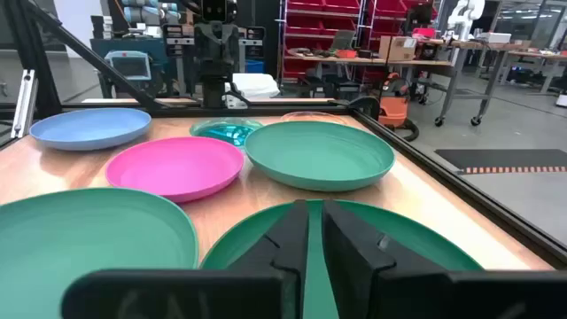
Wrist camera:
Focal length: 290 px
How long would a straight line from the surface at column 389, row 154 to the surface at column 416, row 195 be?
7.9cm.

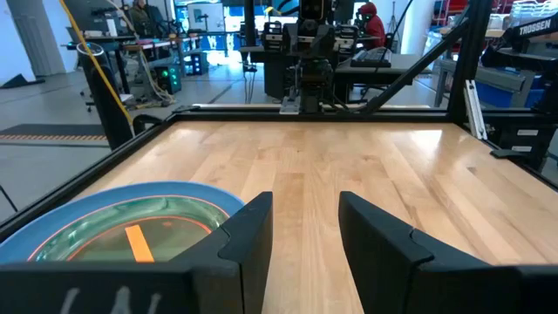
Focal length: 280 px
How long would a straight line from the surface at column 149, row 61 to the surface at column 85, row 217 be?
459.1cm.

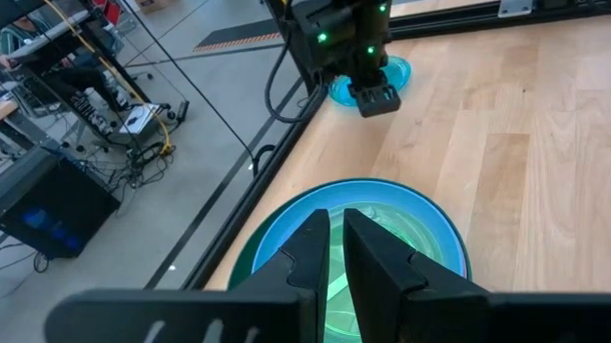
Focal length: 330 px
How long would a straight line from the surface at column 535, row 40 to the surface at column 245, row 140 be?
199.4cm.

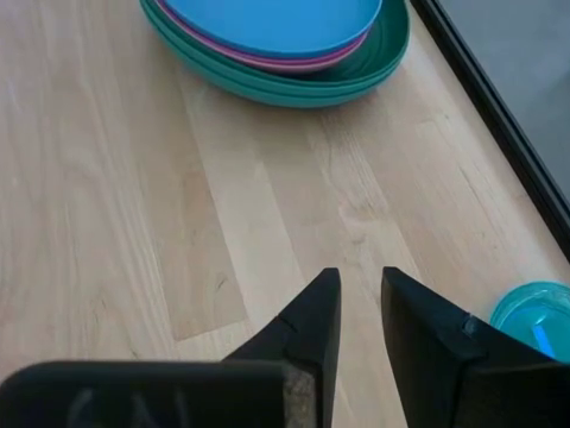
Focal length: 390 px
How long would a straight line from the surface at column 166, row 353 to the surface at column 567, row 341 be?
31.4cm.

